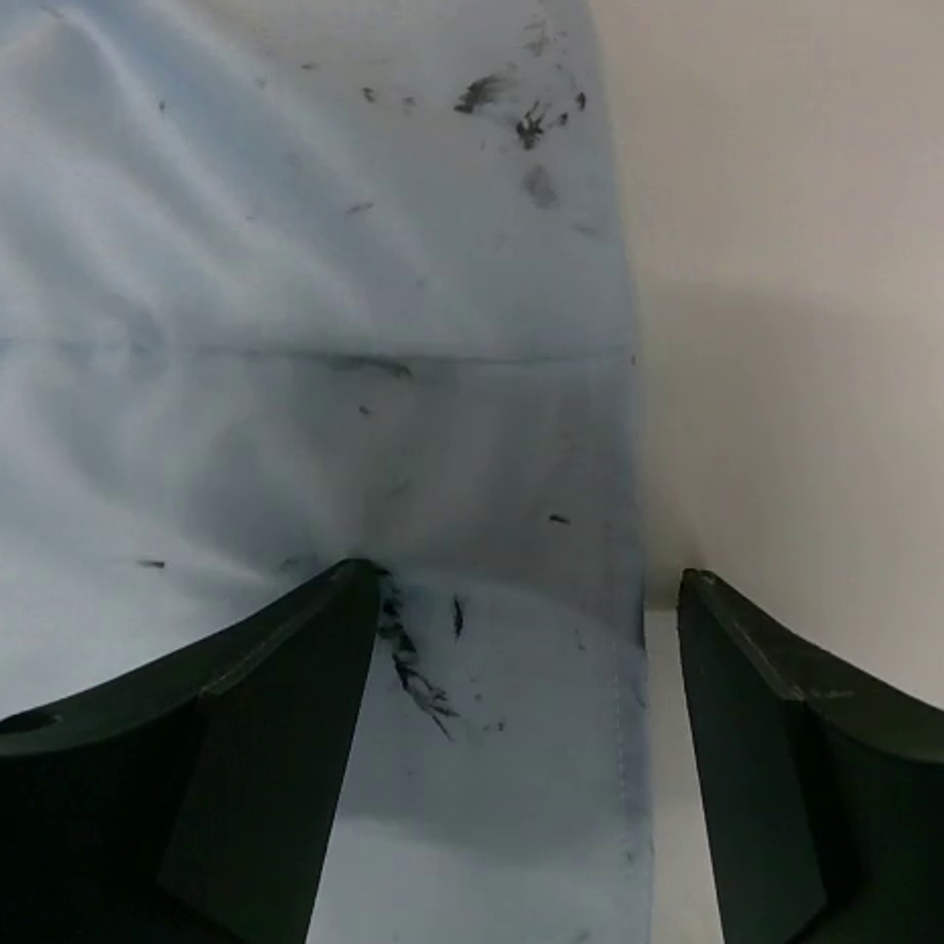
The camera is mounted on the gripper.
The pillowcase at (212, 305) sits 7.5 cm from the gripper's fingertips.
